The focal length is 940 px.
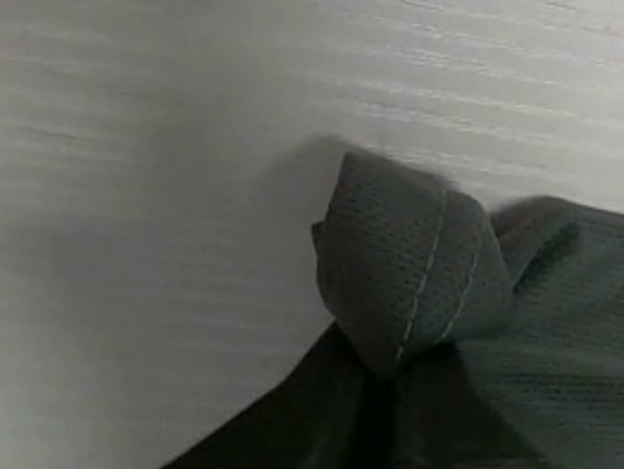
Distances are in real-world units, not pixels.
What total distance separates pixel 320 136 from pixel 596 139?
43 millimetres

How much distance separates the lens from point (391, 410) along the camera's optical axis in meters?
0.10

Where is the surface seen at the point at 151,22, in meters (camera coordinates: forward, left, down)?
(0.131, 0.022, -0.029)

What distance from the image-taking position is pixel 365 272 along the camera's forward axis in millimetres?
129

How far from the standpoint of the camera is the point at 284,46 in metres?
0.13

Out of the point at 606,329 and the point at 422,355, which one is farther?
the point at 606,329

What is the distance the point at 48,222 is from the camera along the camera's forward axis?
0.468 feet

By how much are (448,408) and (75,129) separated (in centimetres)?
6.9

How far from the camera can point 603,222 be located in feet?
0.47

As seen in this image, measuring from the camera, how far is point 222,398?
0.514 feet

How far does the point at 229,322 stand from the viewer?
151 mm

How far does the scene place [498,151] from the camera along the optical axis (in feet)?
0.46

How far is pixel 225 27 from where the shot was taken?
0.13 metres

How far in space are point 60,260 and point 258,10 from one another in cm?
4.8

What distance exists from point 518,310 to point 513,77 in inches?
1.45

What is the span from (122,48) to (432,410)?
68 mm

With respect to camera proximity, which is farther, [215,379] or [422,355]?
[215,379]

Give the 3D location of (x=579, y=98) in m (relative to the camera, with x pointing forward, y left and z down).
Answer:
(0.138, -0.041, -0.021)

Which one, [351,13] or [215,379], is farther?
[215,379]

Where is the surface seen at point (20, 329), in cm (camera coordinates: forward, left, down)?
(15.0, 4.4, 1.5)

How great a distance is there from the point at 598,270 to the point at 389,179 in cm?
3.7
